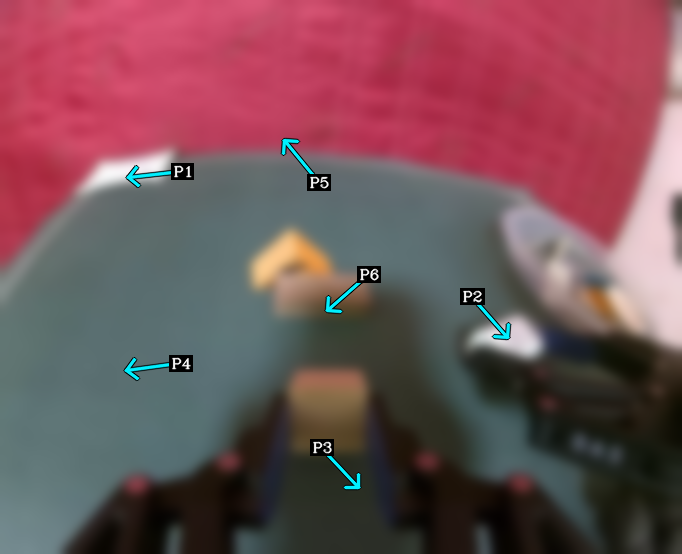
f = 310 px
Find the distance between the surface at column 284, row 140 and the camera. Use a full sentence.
The surface at column 284, row 140 appears at a camera distance of 45.4 cm.
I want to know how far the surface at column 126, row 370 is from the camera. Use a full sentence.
The depth of the surface at column 126, row 370 is 14.2 cm.
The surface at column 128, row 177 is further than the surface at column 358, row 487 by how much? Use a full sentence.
From the viewpoint, the surface at column 128, row 177 is farther than the surface at column 358, row 487 by approximately 22.8 cm.
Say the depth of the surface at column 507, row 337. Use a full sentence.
Seen from the camera, the surface at column 507, row 337 lies at a depth of 16.0 cm.
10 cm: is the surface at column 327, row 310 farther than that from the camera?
yes
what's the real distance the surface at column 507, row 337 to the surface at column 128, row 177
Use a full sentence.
From the surface at column 507, row 337 to the surface at column 128, row 177 it is 45.9 cm.
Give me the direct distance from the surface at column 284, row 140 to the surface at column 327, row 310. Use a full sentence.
The segment joining the surface at column 284, row 140 and the surface at column 327, row 310 has a length of 36.1 cm.
